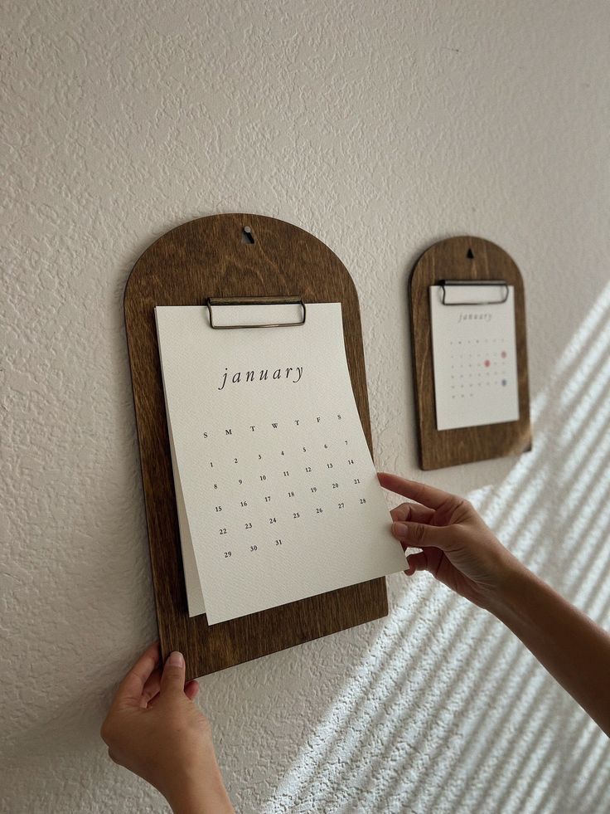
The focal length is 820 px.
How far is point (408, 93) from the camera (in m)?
0.68
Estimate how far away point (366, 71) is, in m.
0.66
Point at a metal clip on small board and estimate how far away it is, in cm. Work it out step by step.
Pixel: (473, 283)
Endpoints: (442, 290), (508, 291)
Apparent size = √((508 − 442)² + (291 − 290)²) = 66 px
Physical size ≈ 5.6 cm
Depth = focal length × physical size ÷ apparent size = 820 × 5.6 ÷ 66 = 69.6 cm
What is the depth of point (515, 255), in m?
0.75
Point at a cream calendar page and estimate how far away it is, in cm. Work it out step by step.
Pixel: (269, 462)
Endpoints: (234, 308), (297, 599)
Apparent size = √((297 − 234)² + (599 − 308)²) = 298 px
Physical size ≈ 21.6 cm
Depth = focal length × physical size ÷ apparent size = 820 × 21.6 ÷ 298 = 59.4 cm
